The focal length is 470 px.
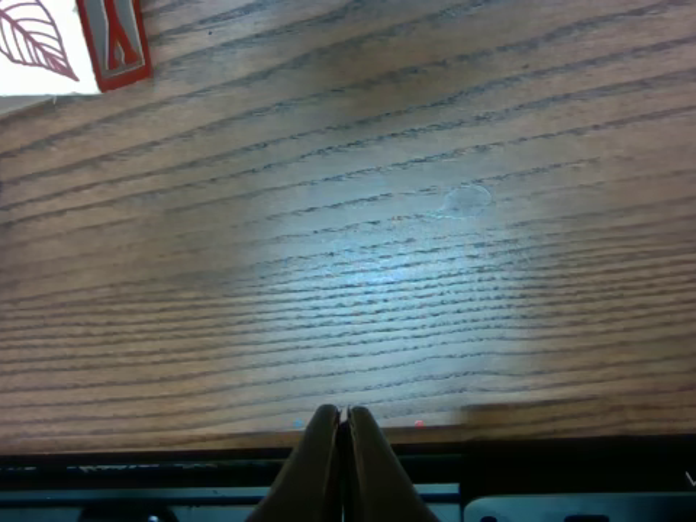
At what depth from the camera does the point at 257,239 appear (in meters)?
0.161

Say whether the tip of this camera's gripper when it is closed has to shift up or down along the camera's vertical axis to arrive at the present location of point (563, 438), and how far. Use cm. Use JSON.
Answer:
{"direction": "down", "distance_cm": 3.4}

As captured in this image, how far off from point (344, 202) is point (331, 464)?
95mm

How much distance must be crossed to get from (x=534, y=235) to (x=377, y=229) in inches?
1.97

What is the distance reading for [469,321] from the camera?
0.170 m

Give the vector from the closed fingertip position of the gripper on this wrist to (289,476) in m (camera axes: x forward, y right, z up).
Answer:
(-0.030, -0.007, 0.005)

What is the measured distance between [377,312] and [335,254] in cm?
2.8

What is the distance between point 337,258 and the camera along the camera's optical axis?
0.532 ft

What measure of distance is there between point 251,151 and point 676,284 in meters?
0.145

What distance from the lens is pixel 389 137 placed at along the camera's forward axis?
140 mm

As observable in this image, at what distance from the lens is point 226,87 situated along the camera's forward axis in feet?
0.449

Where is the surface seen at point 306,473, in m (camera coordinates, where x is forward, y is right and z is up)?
(0.065, -0.006, -0.030)

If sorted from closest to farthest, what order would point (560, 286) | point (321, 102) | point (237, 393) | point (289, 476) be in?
point (289, 476)
point (321, 102)
point (560, 286)
point (237, 393)

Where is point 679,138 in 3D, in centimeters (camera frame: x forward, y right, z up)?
(13.3, 9.4, 3.5)

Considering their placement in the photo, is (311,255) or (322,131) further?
(311,255)

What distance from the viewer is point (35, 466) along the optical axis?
8.99 inches

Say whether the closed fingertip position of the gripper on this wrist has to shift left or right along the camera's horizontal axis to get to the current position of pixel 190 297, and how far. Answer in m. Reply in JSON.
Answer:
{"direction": "left", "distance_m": 0.057}

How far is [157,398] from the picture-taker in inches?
8.02

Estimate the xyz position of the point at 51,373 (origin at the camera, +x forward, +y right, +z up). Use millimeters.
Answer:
(202, -129, -49)

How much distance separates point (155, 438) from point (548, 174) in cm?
20.0

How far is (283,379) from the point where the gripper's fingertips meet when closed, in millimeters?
101

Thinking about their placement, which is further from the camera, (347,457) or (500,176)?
(500,176)

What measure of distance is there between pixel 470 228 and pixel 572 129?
0.133 ft

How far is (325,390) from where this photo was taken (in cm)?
19.3

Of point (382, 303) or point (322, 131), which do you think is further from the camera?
point (382, 303)

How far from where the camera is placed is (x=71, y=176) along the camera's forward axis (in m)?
0.155

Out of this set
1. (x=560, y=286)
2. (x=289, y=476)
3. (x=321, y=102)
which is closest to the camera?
(x=289, y=476)
